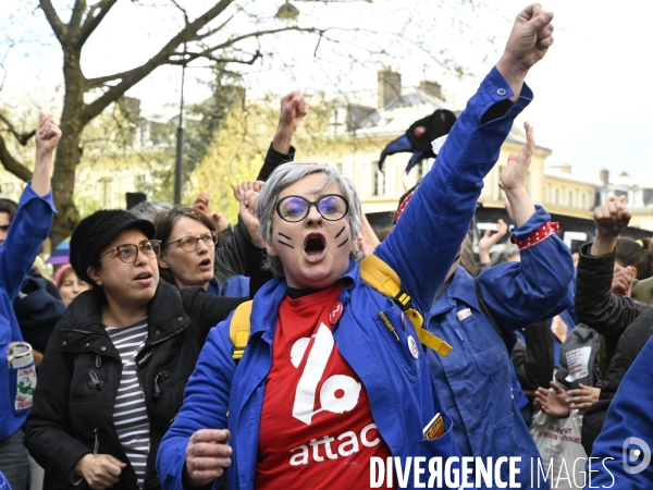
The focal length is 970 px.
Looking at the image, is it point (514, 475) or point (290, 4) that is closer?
point (514, 475)

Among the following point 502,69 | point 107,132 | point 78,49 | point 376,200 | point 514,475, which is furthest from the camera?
point 376,200

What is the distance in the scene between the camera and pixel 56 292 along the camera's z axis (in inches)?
243

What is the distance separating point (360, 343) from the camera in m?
2.61

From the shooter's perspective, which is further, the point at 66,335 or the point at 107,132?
the point at 107,132

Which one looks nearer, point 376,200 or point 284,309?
point 284,309

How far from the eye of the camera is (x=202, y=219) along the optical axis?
4.98 m

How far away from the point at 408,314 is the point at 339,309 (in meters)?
0.20

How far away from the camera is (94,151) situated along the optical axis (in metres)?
27.1

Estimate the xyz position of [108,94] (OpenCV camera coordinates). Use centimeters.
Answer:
(-329, -227, 1462)

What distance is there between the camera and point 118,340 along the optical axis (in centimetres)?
395

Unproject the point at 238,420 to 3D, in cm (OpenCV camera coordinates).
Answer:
(-24, 48, 265)

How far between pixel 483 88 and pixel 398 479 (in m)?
1.06

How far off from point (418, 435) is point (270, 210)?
824 mm

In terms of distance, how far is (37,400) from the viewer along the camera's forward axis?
3.87 metres

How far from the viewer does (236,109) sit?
16812 mm

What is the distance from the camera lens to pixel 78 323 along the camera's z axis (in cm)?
393

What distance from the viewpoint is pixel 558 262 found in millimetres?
3752

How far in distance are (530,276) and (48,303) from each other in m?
3.05

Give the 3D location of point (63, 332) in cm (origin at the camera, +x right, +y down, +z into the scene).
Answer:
(-106, 35, 391)

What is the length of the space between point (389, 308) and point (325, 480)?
1.62 ft

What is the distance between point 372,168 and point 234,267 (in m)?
53.3

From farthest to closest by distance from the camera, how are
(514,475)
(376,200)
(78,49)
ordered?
(376,200), (78,49), (514,475)
